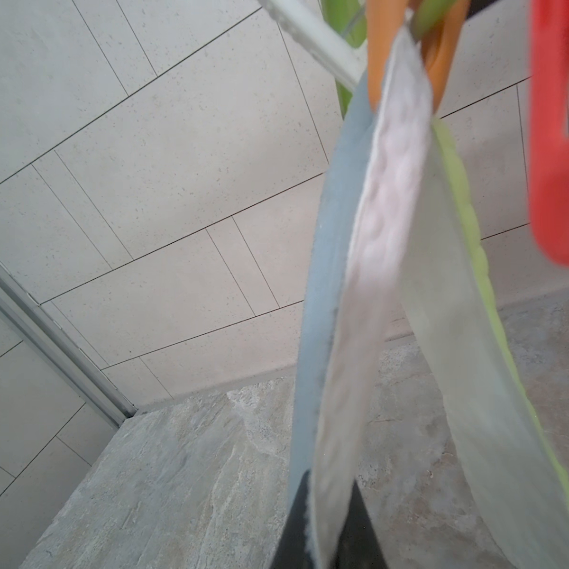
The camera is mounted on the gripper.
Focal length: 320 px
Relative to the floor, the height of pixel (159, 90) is 12.3 in.
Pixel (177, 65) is 12.6 in above the floor.
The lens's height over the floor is 9.1 in.
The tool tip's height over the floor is 5.9 in.
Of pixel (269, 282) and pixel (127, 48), pixel (269, 282) is lower.
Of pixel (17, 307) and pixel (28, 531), pixel (17, 307) is higher.
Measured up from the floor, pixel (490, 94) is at 7.4 in.
